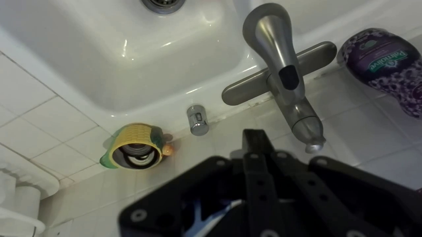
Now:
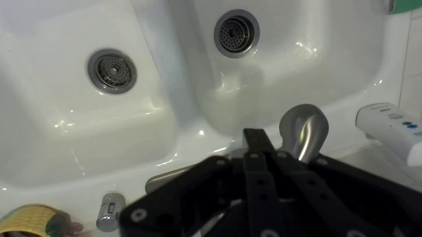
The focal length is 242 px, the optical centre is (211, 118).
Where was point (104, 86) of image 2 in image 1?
[156, 7]
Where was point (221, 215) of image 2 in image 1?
on the gripper
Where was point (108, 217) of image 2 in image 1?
[199, 124]
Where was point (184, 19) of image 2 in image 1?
out of view
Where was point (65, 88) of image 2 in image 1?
[121, 16]
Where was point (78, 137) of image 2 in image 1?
[143, 63]
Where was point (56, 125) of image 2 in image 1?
[123, 55]
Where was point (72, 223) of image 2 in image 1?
[164, 134]
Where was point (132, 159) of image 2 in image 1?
[204, 74]
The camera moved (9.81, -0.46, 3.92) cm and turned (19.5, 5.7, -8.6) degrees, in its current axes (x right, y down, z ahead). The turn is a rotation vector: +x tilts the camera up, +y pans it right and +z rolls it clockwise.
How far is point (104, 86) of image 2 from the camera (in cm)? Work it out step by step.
Match in image 1: (156, 7)
Lens distortion: small
With the camera's turn undone = (156, 7) rotated by (-19.5, -5.7, 8.6) degrees = (147, 87)
Shift in x = 147 - 104 = 43 px
Pixels from centre = 147 - 211 = -64 px
Depth = (focal length * move right - pixels from centre * move ahead) / shift = (242 * 9.81 - (-64) * 3.92) / 43 = (2374.02 - (-250.88)) / 43 = 2624.9 / 43 = 61.0 cm
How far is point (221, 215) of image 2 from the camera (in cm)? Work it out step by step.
Match in image 1: it moves with the camera, so can't triangulate
Depth ≈ 11.6 cm
